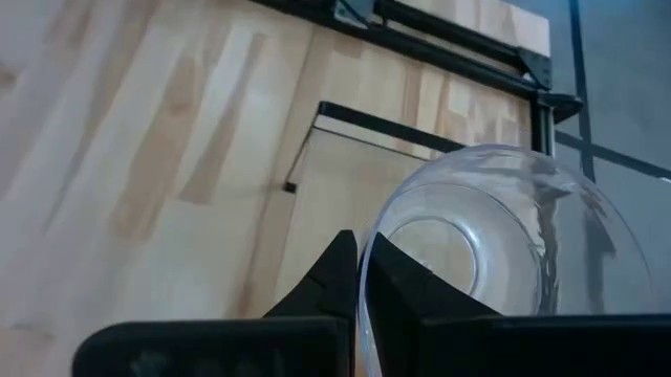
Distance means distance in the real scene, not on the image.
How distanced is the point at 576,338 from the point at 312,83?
432 millimetres

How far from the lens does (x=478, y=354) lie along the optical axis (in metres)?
0.043

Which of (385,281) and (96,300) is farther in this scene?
(96,300)

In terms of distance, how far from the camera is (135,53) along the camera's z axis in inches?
15.28

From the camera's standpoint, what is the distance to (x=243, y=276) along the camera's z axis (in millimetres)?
350

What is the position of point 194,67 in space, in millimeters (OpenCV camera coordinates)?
(-165, -141, 402)

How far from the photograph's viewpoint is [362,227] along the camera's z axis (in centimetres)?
24.0

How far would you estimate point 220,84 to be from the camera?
0.405 meters

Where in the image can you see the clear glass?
(494, 246)

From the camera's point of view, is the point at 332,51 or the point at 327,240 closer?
the point at 327,240

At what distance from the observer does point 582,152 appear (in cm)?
176.2

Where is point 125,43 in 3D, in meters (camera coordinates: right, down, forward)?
(-0.239, -0.164, 0.388)

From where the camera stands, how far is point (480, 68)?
1.666ft

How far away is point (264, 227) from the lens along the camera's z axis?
370 millimetres

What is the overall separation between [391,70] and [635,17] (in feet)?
9.129

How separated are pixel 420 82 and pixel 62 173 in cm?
44.0

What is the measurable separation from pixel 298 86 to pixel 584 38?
237.1 cm

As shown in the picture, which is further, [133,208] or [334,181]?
[133,208]
